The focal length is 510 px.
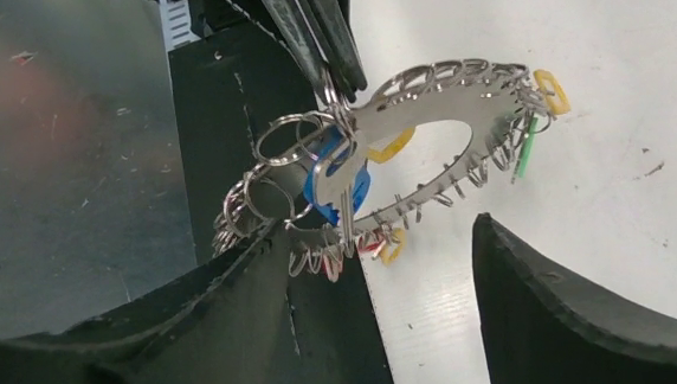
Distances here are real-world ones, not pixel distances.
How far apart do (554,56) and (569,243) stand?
0.156m

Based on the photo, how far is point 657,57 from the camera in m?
0.380

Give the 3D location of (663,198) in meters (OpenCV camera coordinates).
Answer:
(0.235, 0.005, 0.349)

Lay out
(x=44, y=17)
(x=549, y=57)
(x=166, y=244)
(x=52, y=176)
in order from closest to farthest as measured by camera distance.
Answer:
1. (x=549, y=57)
2. (x=166, y=244)
3. (x=52, y=176)
4. (x=44, y=17)

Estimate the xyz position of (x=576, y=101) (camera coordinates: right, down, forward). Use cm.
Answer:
(18.9, -7.2, 38.5)

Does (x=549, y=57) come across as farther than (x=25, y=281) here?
No

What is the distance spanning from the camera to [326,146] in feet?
0.511

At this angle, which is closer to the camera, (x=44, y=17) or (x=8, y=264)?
(x=8, y=264)

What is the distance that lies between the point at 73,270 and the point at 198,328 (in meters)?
0.421

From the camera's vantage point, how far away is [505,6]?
1.396 feet

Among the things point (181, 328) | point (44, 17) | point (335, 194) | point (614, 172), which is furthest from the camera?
point (44, 17)

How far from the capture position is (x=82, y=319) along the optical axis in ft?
1.419

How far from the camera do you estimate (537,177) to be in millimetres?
376

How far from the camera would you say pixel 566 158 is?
1.229 feet

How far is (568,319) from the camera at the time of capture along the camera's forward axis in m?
0.075

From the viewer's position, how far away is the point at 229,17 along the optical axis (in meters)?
0.487

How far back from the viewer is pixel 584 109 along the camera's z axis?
0.382 metres

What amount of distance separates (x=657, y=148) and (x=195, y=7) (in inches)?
16.82

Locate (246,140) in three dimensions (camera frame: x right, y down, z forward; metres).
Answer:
(-0.077, -0.044, 0.443)

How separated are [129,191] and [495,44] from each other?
33.8cm

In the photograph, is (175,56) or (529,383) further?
(175,56)

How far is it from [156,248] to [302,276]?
0.420 ft

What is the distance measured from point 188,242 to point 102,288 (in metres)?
0.080
